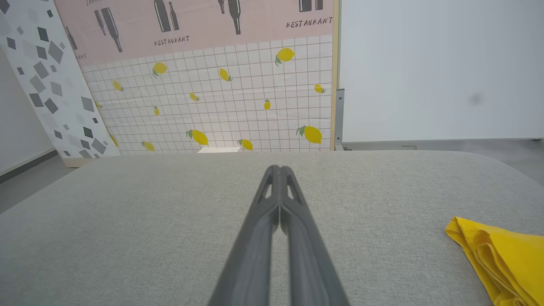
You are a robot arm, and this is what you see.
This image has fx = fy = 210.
The camera depth at the surface at (214, 247) is 26.7 centimetres.
The z-distance from the camera to the surface at (296, 57) is 84.3 centimetres.
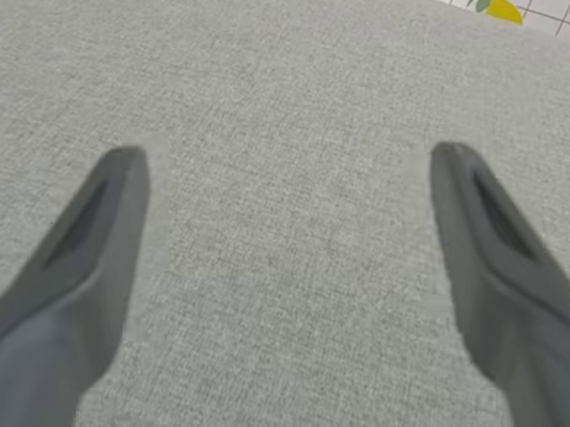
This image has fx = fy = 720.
The camera depth at the surface at (180, 9) is 37.8 centimetres.
The z-distance from the camera to the surface at (35, 136) is 28.3 centimetres.
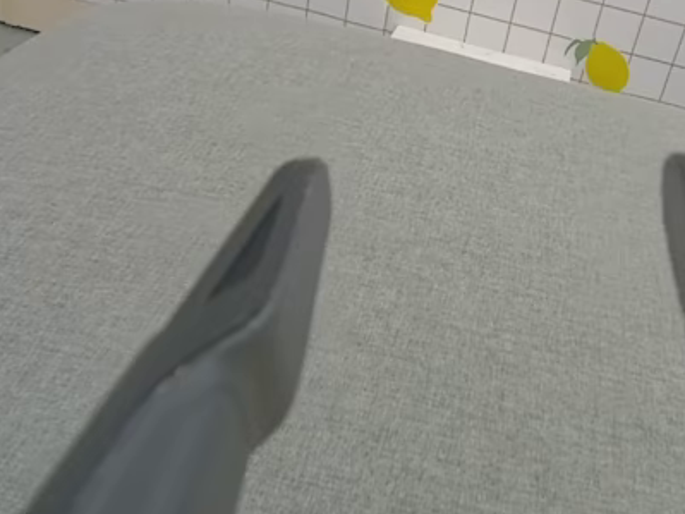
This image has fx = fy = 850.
The camera depth at the surface at (533, 334) is 28.6 centimetres.
The z-distance from the camera to the surface at (339, 50) is 44.9 centimetres.
